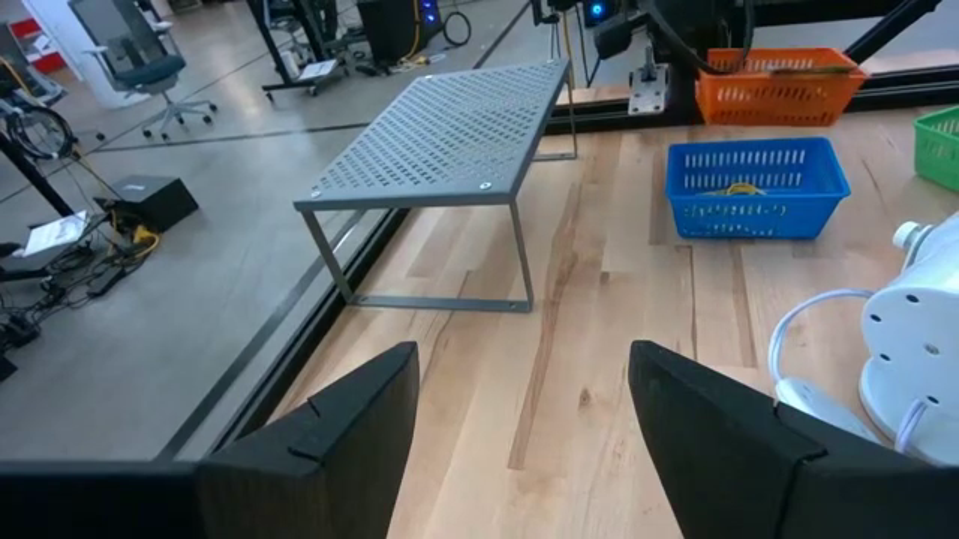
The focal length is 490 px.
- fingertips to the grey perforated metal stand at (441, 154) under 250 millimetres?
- no
